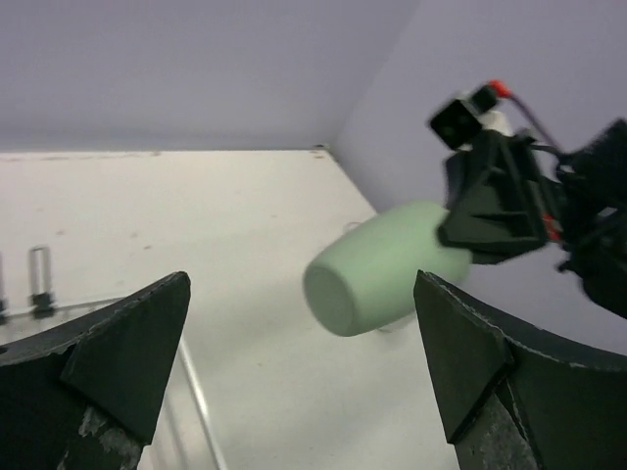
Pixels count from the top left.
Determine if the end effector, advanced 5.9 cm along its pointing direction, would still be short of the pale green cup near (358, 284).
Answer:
nope
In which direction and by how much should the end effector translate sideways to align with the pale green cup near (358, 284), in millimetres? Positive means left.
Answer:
-31
